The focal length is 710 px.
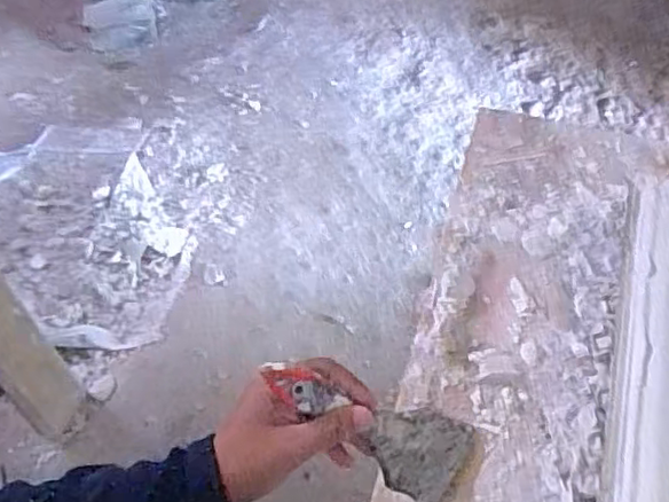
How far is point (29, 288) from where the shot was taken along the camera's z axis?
166.9cm

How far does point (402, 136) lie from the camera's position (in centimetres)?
196.5

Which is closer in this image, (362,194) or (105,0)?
(362,194)

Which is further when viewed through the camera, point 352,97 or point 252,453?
point 352,97

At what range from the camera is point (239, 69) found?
213.7 cm

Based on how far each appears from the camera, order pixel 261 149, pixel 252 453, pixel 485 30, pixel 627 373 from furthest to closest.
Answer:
pixel 485 30 > pixel 261 149 > pixel 627 373 > pixel 252 453

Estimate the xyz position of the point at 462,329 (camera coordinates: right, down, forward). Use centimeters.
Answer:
(11.7, 7.1, 64.3)

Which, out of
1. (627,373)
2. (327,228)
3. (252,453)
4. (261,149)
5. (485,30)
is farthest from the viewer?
(485,30)

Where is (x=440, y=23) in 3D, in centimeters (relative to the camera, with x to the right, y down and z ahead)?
(33.0, -70.7, 219.0)

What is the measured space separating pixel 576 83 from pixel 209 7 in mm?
1217

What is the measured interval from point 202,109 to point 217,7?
52.4 cm

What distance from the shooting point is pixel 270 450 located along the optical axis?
1.464 ft

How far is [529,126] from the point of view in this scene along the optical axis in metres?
0.79

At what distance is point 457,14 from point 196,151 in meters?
0.94

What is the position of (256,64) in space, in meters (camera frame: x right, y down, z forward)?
(-0.230, -0.553, 2.139)

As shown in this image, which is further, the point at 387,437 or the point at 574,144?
the point at 574,144

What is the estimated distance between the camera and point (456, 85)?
206.3 centimetres

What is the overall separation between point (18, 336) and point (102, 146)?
0.81m

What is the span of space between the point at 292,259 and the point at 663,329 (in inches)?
47.51

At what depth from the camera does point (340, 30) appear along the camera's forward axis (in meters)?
2.22

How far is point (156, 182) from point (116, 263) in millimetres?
271

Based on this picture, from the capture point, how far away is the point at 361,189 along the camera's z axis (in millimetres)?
1861

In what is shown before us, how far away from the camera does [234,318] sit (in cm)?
161.9
